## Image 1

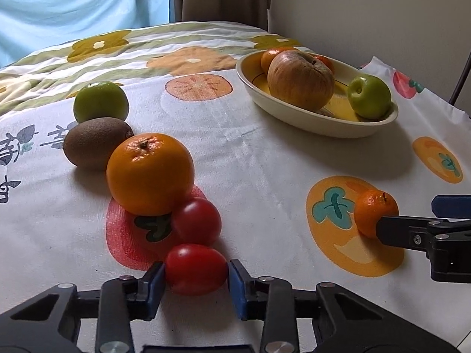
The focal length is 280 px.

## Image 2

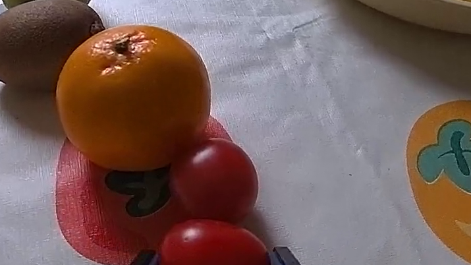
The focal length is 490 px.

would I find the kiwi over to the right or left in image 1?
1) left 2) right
1) left
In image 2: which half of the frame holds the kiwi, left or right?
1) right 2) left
2) left
